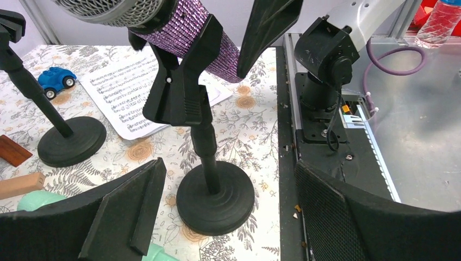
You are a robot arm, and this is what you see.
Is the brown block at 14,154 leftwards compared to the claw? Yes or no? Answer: yes
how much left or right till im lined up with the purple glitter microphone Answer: It comes to 3.5 cm left.
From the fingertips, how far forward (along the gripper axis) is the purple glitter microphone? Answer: Approximately 4.8 cm.
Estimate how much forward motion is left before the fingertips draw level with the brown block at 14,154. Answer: I'd say 14.3 cm.
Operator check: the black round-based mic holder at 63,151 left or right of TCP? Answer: Easy: left.
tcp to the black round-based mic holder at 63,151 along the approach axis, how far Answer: 14.0 cm in the pointing direction.
